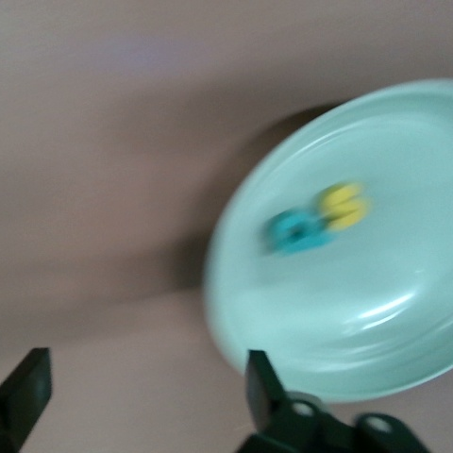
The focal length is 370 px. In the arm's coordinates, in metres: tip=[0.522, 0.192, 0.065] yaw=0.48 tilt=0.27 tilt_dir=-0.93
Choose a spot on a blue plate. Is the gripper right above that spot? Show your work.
Blue plate: at (363, 315)
Going straight down, the gripper lands at: (152, 281)
Error right in the image ≈ 0.141 m
Error up in the image ≈ -0.032 m
Image right, in the arm's axes = (cos(yaw), sin(yaw)) = (cos(0.48), sin(0.48)) = (0.887, 0.462)
Image up, in the arm's axes = (-sin(yaw), cos(yaw)) = (-0.462, 0.887)
Move = error right × image right + error up × image up = 0.141 × (0.887, 0.462) + (-0.032) × (-0.462, 0.887) = (0.140, 0.037) m
Target = tip + move = (0.522, 0.192) + (0.140, 0.037) = (0.662, 0.229) m
Length of the move = √(0.140² + 0.037²) = 0.145 m
Lined up (within 0.02 m)? 0.145 ≥ 0.02, so no
